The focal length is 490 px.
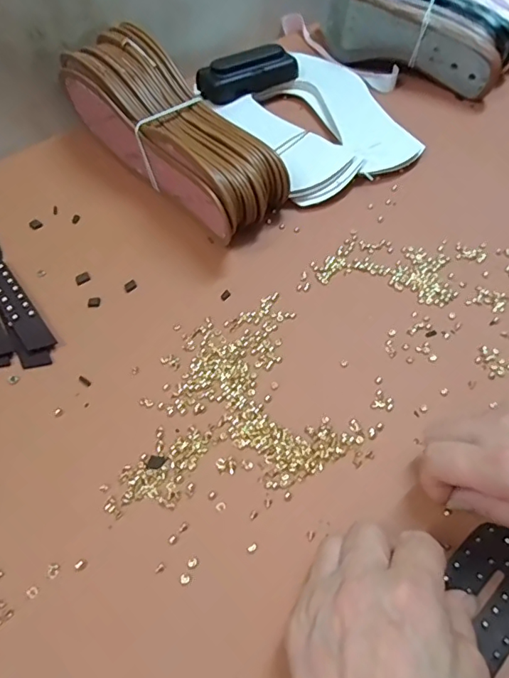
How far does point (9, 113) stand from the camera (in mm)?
466

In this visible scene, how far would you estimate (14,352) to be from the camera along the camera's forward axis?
347 mm

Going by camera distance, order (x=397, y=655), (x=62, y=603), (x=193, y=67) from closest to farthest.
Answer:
(x=397, y=655) → (x=62, y=603) → (x=193, y=67)

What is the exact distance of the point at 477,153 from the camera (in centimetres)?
48.6

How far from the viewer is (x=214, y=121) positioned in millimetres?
422

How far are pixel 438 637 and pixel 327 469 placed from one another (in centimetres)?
11.7

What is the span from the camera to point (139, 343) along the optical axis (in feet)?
1.166

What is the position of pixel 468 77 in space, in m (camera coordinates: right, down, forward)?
(0.223, -0.273, 0.513)

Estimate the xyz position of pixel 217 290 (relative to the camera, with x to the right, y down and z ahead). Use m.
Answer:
(-0.029, -0.038, 0.384)

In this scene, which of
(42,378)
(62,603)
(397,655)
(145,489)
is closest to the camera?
(397,655)

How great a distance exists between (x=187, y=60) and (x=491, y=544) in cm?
56.5

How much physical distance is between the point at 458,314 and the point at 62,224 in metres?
0.337

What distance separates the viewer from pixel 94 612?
0.253 m

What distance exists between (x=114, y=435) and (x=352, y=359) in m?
0.169

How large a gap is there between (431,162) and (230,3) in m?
0.307

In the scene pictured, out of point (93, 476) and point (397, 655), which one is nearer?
point (397, 655)

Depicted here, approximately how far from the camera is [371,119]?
0.487 meters

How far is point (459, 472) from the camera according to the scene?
251 millimetres

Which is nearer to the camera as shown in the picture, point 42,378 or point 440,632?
point 440,632

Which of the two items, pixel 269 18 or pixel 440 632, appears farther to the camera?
pixel 269 18

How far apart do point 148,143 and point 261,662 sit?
372 millimetres

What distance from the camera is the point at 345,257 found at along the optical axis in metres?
0.403

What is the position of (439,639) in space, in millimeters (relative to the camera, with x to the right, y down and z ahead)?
(72, 118, 192)
